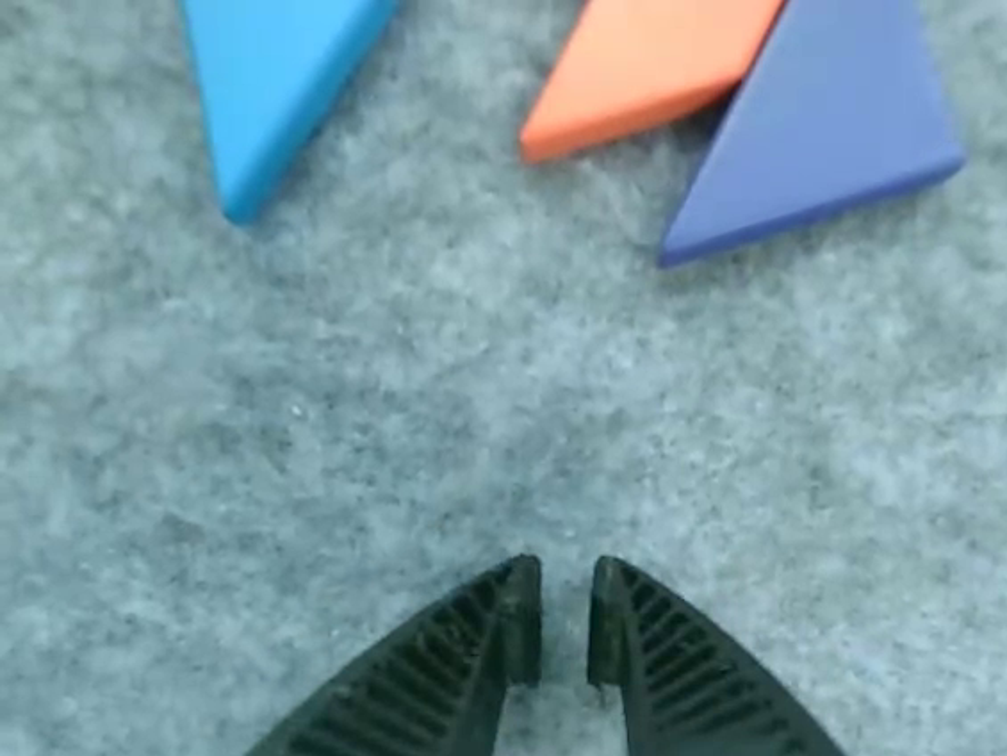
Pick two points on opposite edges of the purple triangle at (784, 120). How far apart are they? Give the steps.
Real size ≈ 2.5 cm
Opposite edges: (762, 50), (817, 220)
Apparent size = √((817 - 762)² + (220 - 50)²) = 179 px
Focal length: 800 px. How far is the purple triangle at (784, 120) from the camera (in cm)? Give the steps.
Depth = focal length · real size / apparent size = 800 · 2.5 / 179 = 11.2 cm
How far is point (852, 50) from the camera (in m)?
0.115
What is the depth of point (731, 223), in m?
0.114
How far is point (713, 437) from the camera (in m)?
0.122
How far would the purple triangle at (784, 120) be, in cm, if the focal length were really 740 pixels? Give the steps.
Depth = focal length · real size / apparent size = 740 · 2.5 / 179 = 10.3 cm
